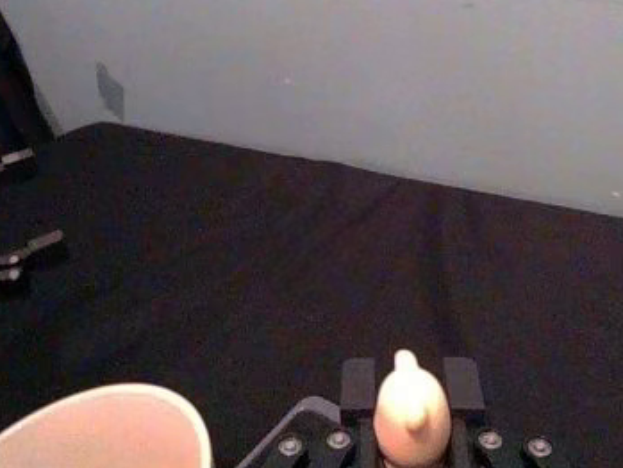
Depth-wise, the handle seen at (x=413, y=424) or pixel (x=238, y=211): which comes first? The handle seen at (x=413, y=424).
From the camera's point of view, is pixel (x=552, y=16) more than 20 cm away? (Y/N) Y.
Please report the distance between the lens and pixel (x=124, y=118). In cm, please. ~87.1 cm.
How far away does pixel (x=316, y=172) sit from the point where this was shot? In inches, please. ~23.8 in.
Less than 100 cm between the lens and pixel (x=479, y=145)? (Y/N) Y.
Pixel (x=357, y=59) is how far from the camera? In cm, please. ~52.7 cm.
